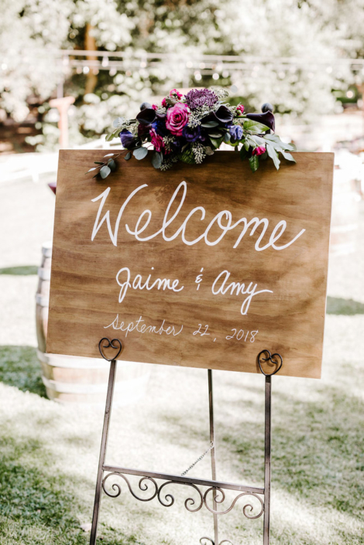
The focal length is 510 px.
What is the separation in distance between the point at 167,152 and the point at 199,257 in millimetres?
352

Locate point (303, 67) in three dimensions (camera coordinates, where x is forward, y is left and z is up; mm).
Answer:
(17641, -4164, 7050)

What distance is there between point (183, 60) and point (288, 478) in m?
16.2

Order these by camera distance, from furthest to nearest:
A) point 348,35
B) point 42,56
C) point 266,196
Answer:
point 348,35
point 42,56
point 266,196

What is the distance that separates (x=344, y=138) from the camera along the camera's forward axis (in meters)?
19.3

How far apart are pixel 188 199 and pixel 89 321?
1.75ft

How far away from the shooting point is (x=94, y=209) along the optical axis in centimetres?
174

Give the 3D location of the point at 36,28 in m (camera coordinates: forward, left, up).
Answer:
(16.30, 4.61, 7.74)

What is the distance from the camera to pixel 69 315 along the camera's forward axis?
1.77 metres

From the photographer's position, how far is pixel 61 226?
177 cm

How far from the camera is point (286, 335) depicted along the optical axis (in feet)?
5.36

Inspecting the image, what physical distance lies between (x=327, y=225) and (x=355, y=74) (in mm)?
20867

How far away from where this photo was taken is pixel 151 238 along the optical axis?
1707mm

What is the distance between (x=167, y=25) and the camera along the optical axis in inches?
667

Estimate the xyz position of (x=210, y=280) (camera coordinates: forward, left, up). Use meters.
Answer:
(1.68, -0.09, -0.03)

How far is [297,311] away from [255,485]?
1.30 meters

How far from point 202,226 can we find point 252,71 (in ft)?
55.5

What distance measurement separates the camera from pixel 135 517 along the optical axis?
2293mm

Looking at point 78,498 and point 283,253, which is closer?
point 283,253

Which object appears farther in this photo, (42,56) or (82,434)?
(42,56)

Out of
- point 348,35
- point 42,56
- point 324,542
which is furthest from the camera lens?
point 348,35

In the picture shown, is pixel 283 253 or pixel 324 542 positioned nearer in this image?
pixel 283 253

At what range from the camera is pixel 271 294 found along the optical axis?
164cm
